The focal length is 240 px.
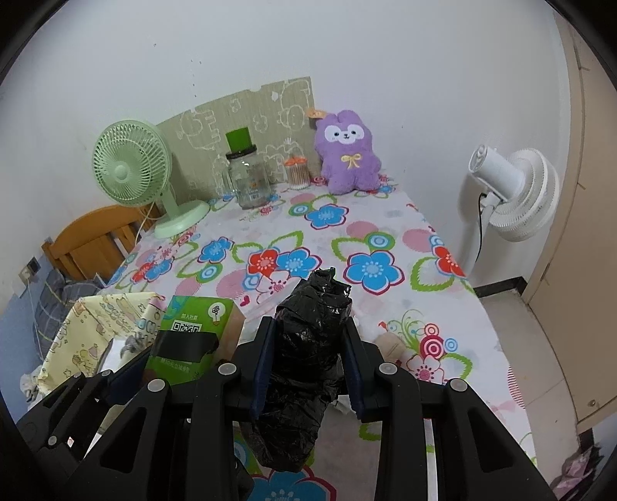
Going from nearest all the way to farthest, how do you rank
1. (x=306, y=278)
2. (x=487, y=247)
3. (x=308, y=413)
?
(x=308, y=413)
(x=306, y=278)
(x=487, y=247)

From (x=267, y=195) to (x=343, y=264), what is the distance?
11.75 inches

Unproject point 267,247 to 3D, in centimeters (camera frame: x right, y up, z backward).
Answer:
(-6.8, 2.8, -40.4)

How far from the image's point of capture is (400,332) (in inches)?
9.22

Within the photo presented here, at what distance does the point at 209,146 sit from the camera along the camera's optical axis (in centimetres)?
57.0

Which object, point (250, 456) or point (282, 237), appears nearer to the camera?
point (250, 456)

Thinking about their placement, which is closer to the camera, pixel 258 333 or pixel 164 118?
pixel 258 333

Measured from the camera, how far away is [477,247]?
24.00 inches

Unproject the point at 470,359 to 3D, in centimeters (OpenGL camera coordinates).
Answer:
(16.8, -9.8, -18.7)

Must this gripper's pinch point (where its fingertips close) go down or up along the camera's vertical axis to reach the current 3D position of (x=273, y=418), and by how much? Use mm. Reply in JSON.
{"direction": "down", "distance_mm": 37}

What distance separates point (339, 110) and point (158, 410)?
656mm

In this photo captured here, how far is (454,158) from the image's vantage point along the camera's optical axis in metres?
0.579

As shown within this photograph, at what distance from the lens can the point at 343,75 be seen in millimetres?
455

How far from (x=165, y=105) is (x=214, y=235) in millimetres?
435

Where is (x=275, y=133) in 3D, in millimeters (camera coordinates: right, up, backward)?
(-83, 347, -560)

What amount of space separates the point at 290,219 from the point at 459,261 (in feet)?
2.520

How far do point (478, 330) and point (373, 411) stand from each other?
0.225 metres

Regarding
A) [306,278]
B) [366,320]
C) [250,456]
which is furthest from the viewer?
[306,278]

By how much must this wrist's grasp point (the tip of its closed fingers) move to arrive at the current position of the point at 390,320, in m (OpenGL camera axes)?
(0.092, -0.026, -0.120)

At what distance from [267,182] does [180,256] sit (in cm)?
26.1

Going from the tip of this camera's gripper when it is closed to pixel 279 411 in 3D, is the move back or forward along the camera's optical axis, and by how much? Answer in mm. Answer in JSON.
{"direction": "back", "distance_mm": 32}

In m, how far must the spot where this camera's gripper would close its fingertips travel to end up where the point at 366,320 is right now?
0.146

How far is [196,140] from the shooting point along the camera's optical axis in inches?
21.80

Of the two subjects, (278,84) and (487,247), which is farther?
(487,247)

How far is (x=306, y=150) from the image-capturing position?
592mm

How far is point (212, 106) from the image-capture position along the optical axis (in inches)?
19.53

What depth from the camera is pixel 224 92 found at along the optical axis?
18.66 inches
